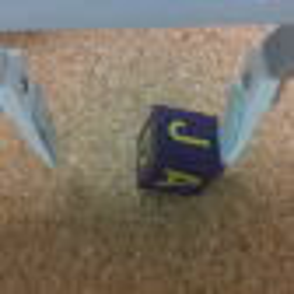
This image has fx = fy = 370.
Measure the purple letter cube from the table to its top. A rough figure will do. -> 35 mm.
